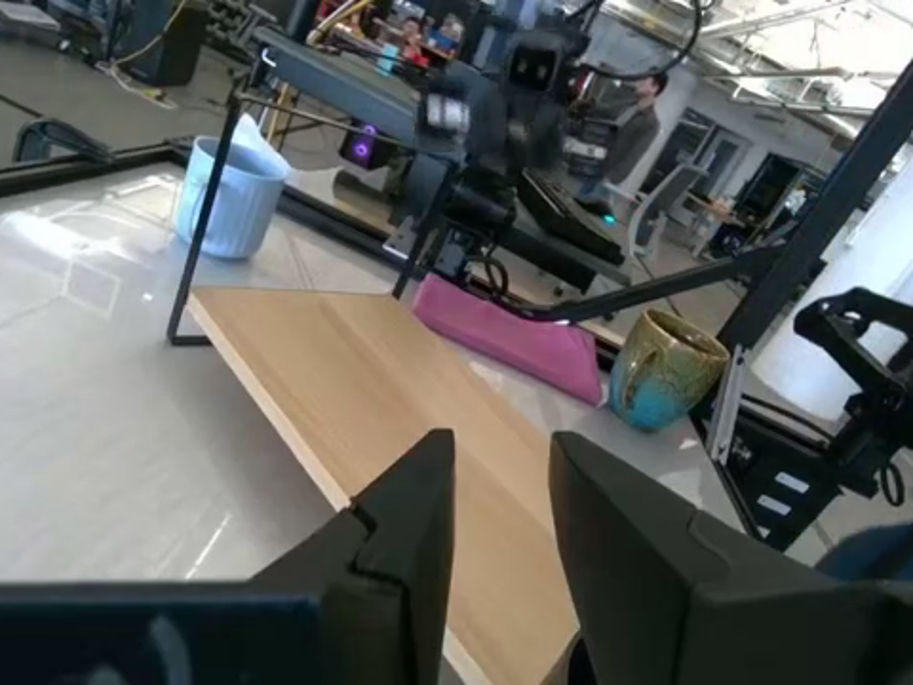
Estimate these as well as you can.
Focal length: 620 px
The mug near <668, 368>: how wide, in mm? Roughly 97 mm.
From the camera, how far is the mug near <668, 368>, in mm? Roughly 649 mm.
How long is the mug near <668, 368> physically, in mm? Roughly 136 mm.
